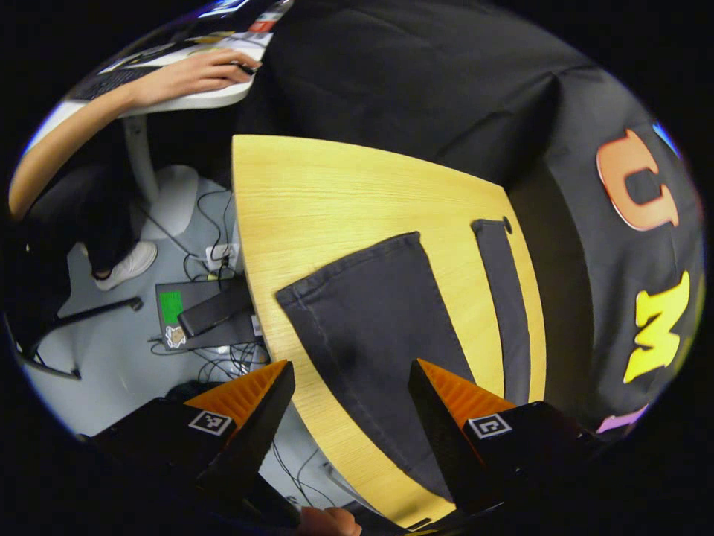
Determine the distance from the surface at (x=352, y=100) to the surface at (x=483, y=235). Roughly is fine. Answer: ~0.57 m
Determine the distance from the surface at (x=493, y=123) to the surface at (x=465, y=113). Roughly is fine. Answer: ~0.10 m
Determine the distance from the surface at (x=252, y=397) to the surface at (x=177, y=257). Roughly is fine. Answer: ~0.88 m
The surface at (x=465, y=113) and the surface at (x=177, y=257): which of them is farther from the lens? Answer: The surface at (x=177, y=257)
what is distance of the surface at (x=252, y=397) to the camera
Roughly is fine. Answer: ~0.09 m
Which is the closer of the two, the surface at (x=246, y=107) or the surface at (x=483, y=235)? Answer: The surface at (x=483, y=235)
